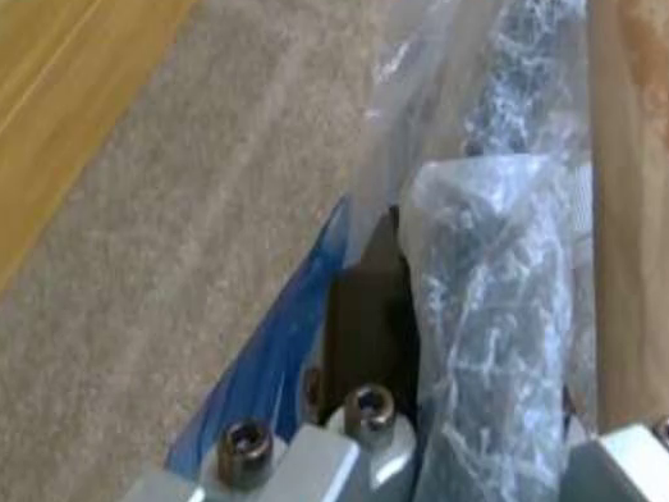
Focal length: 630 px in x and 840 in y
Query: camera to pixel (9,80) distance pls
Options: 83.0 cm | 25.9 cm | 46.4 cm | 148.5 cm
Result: 46.4 cm
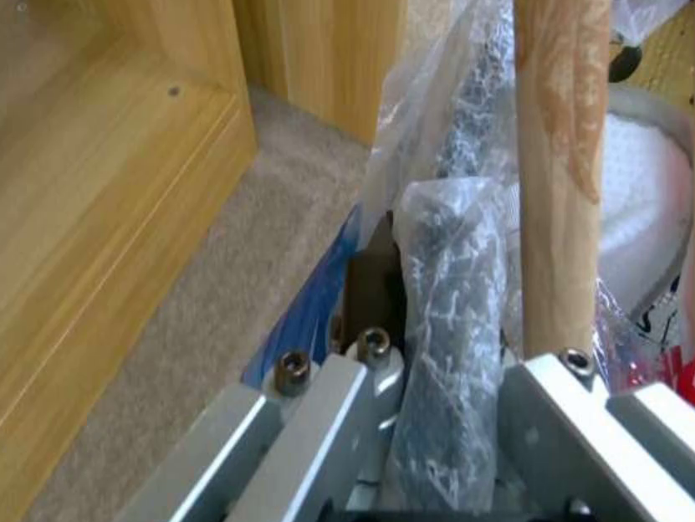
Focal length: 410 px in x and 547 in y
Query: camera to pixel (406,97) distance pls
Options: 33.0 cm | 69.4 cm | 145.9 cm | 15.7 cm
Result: 15.7 cm
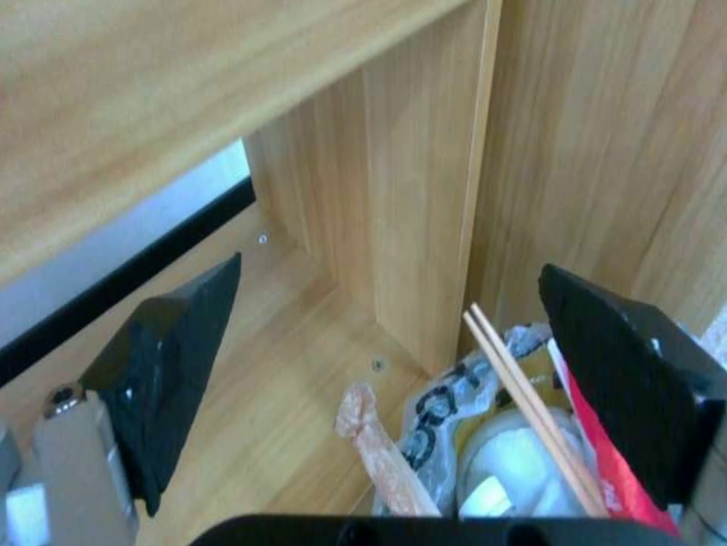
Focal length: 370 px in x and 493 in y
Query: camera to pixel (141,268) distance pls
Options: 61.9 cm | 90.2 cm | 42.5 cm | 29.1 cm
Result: 61.9 cm
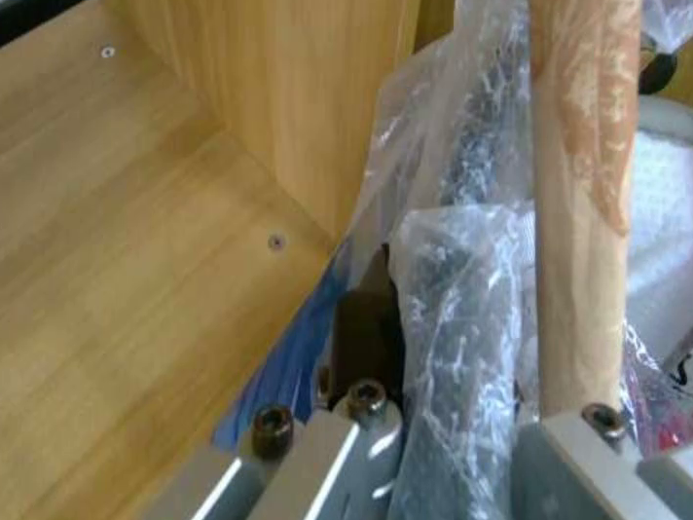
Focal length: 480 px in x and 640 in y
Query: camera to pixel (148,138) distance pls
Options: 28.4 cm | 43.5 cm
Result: 43.5 cm
